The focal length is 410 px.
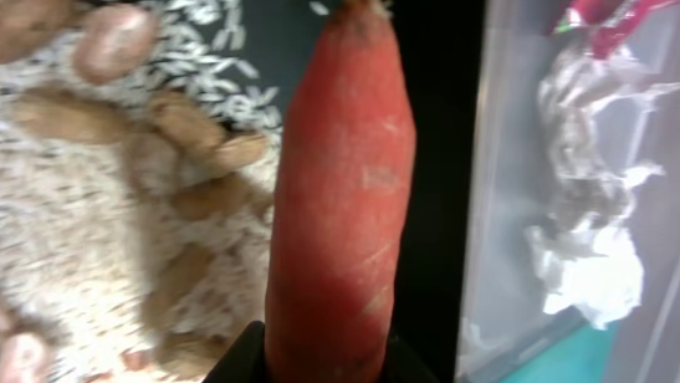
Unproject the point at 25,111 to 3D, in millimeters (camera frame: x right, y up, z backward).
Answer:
(-72, 18, -89)

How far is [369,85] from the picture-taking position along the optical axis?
6.8 centimetres

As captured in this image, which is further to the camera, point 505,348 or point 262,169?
point 505,348

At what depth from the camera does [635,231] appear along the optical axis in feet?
1.032

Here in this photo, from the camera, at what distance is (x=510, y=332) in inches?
10.84

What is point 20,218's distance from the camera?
0.315 feet

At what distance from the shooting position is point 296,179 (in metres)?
0.072

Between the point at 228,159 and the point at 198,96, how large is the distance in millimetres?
20

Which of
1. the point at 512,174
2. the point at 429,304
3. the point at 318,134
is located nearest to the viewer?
the point at 318,134

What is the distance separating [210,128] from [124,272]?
0.156 ft

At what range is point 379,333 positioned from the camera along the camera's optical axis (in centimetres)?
7.7

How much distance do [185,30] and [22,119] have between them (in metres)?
0.045

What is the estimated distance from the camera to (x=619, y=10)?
0.571 ft

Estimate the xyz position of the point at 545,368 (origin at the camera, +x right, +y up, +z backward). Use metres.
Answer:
(0.156, -0.135, -0.310)

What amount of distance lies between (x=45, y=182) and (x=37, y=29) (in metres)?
0.036

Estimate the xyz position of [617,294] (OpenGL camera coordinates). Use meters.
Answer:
(0.170, -0.063, -0.252)

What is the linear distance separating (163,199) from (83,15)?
49 mm

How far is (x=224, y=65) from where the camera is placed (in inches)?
4.57

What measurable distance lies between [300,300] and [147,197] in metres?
0.061

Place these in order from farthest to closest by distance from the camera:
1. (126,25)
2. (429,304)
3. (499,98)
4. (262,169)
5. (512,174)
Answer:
(512,174) > (499,98) > (429,304) > (262,169) > (126,25)

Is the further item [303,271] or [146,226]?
[146,226]

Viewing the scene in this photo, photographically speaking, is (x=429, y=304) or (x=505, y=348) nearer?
(x=429, y=304)

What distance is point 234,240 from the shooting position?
4.88 inches
